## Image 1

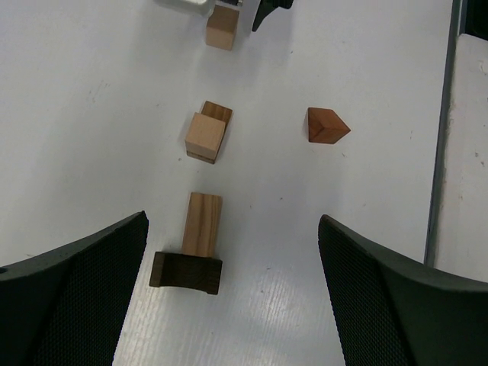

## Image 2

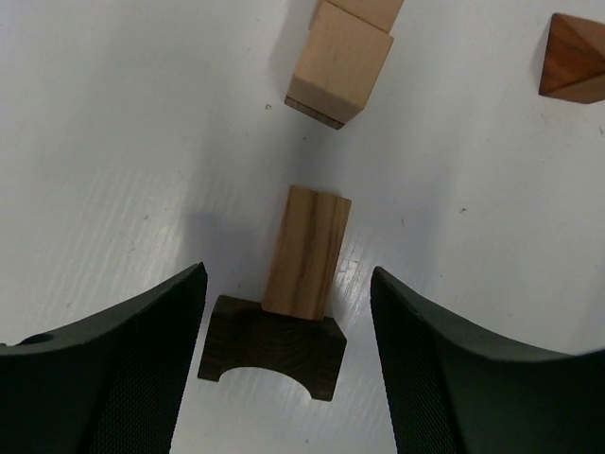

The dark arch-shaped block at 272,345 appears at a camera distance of 16.9 centimetres.
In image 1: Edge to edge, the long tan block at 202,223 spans 3.0 centimetres.
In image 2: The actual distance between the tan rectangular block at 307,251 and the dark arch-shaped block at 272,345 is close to 4.6 centimetres.
